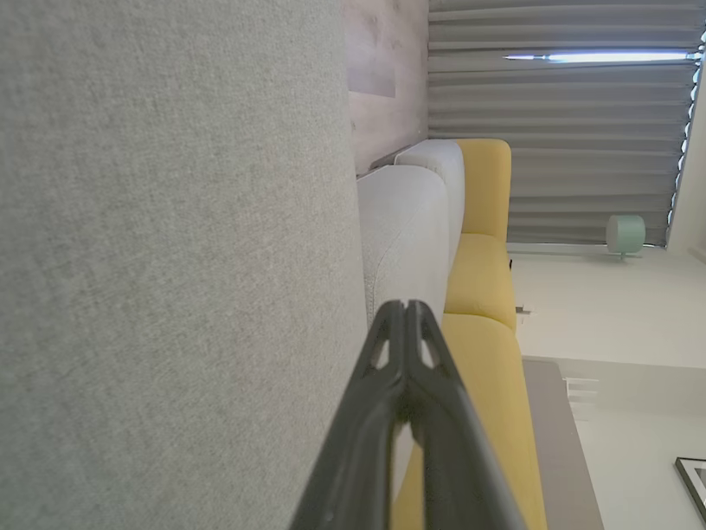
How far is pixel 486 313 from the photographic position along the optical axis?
5.678 feet

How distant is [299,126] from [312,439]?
202mm

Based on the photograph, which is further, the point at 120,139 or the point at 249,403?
the point at 249,403

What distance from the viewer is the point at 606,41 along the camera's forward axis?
2.927m

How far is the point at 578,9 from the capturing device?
2925 millimetres

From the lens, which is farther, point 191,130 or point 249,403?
point 249,403

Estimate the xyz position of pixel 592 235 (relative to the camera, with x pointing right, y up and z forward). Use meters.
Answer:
(2.024, 0.259, 3.368)

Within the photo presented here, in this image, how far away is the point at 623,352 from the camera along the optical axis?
1859 millimetres

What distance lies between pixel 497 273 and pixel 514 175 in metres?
1.629

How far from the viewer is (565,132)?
125.68 inches

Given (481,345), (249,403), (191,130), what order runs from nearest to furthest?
(191,130), (249,403), (481,345)

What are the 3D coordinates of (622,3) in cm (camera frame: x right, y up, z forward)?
(193.2, 189.1, 282.7)

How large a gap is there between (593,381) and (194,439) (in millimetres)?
2104

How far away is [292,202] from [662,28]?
3.792 m

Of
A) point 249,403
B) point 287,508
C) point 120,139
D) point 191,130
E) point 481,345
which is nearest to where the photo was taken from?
point 120,139

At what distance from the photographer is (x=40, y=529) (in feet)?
0.386

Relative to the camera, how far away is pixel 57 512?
0.400 ft

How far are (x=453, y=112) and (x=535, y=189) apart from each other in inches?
36.59

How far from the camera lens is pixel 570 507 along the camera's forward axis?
1.144 m

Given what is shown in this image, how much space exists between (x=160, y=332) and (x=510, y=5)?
3.711 meters

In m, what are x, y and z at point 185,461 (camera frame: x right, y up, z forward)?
(-0.065, -0.076, 0.168)

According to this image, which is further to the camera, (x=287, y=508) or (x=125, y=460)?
(x=287, y=508)

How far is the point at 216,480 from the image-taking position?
186mm
